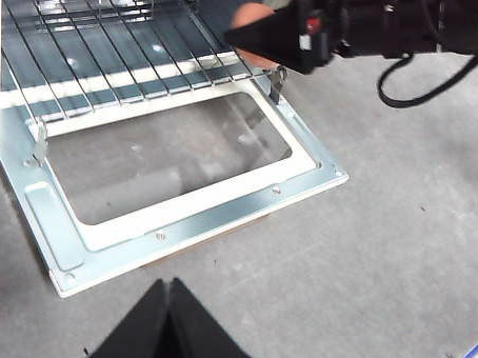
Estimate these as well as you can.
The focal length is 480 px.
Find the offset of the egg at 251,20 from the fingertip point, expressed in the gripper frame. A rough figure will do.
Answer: right: 7 cm, then up: 5 cm, then forward: 32 cm
